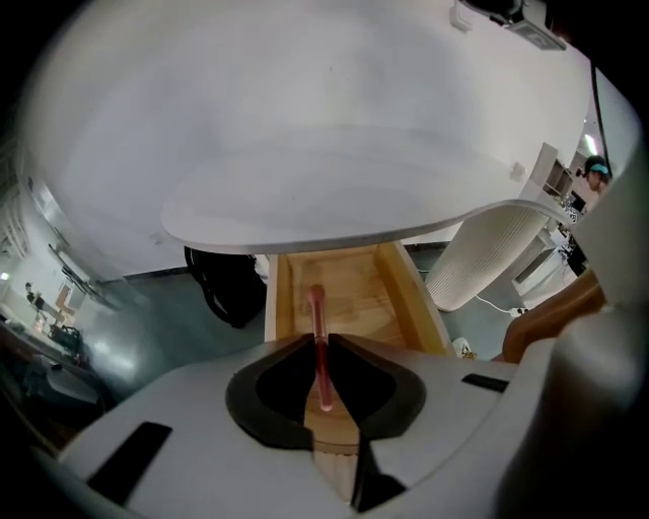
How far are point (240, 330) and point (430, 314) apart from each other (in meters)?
0.888

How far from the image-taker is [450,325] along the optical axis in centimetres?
70.4

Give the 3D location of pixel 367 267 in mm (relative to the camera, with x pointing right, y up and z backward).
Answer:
(114, -17, -382)

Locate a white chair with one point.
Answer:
[487,252]

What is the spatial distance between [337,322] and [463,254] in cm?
66.8

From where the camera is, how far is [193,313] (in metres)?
0.814

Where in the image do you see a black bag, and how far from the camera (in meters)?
[223,290], 0.726 meters

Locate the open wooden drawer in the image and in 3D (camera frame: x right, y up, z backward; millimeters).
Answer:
(350,290), at (64, -71, -352)

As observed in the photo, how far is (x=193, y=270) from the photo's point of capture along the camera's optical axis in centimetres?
66.3

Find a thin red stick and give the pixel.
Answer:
(317,309)

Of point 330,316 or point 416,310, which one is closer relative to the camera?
point 416,310

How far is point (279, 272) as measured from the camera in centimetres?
26.4

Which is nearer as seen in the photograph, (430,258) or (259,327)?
(259,327)

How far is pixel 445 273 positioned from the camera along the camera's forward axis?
67.1 cm

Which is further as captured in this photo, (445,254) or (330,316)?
(445,254)

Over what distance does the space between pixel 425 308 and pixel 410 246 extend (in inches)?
35.80

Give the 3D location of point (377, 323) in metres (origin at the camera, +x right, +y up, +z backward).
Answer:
(0.115, -0.134, -0.298)

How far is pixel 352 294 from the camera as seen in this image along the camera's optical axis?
347 millimetres

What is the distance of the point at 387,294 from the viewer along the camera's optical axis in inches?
13.11

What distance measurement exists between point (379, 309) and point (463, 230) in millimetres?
588

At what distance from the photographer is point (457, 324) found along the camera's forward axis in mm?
699
